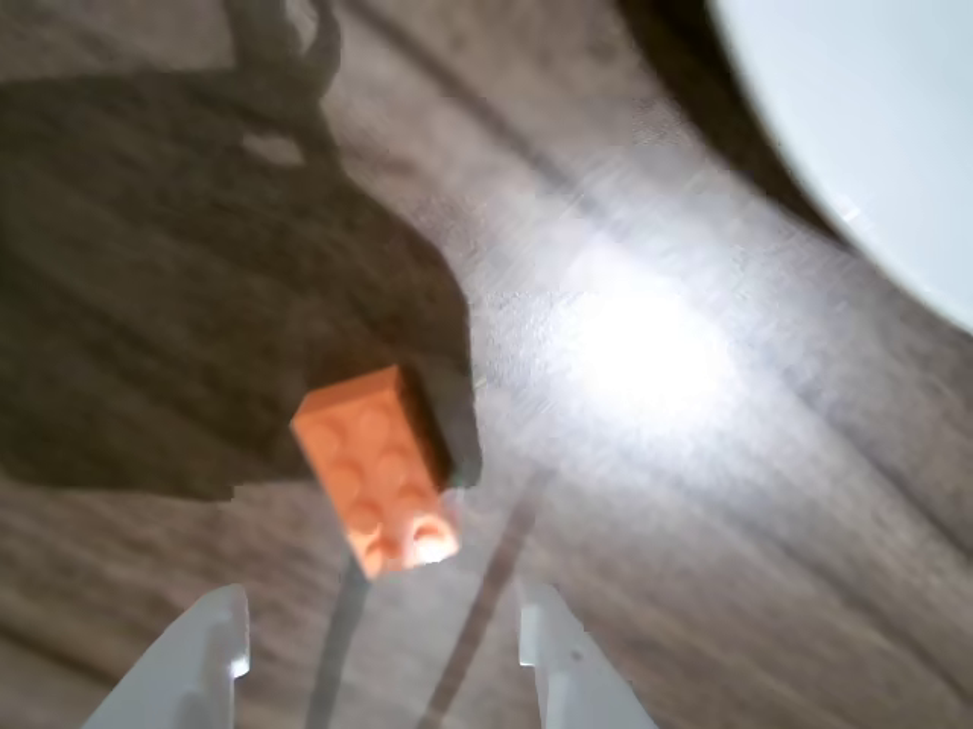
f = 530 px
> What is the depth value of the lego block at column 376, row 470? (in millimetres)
86 millimetres
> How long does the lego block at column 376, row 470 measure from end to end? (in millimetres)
34 millimetres
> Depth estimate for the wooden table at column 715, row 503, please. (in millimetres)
109 millimetres
